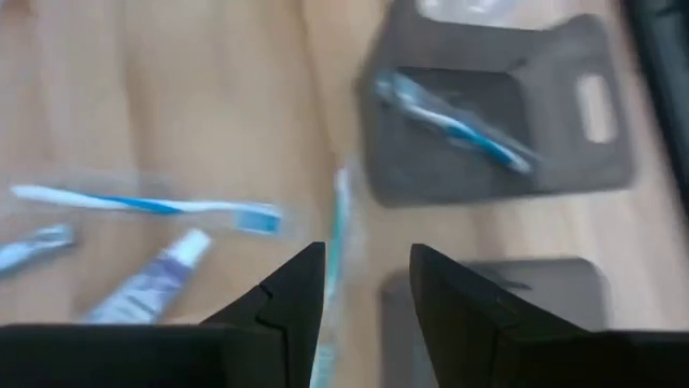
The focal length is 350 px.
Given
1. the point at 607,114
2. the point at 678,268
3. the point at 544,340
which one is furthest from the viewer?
the point at 678,268

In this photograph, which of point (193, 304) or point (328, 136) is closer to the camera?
point (193, 304)

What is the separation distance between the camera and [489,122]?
0.321 metres

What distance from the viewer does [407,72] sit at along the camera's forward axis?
301mm

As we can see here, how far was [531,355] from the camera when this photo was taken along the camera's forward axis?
0.048 meters

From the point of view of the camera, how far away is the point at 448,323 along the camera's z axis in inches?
2.99

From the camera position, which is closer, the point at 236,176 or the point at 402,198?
the point at 236,176

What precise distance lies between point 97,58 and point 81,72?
1.4 centimetres

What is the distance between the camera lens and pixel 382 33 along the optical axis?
8.95 inches

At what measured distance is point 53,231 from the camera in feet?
0.676

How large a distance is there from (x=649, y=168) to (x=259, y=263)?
16.76 inches

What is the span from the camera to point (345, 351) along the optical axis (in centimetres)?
25.4

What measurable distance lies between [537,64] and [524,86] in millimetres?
24

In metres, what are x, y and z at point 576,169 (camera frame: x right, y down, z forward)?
(0.200, -0.023, 0.295)

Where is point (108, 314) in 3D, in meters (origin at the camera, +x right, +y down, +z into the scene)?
(-0.140, 0.070, 0.208)

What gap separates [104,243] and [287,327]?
0.211 m

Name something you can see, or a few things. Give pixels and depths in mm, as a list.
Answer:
- wrapped toothbrush (336,233): 263 mm

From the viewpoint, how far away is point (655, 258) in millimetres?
363
